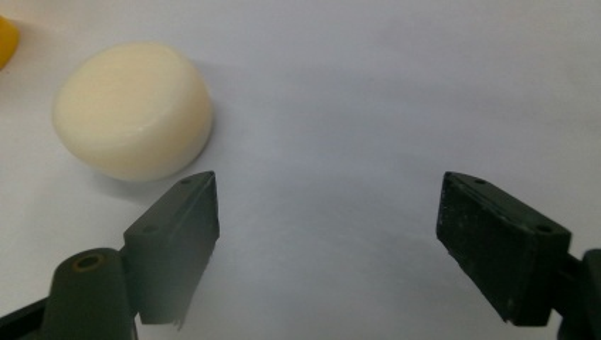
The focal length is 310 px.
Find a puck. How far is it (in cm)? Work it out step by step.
Location: (133, 108)
Opposite edges: (84, 161), (190, 64)
Apparent size = √((190 − 84)² + (161 − 64)²) = 144 px
Actual size ≈ 6.4 cm
Depth = focal length × actual size ÷ apparent size = 310 × 6.4 ÷ 144 = 13.8 cm
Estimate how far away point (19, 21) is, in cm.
21.7
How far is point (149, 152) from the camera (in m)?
0.132
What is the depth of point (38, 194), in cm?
15.8
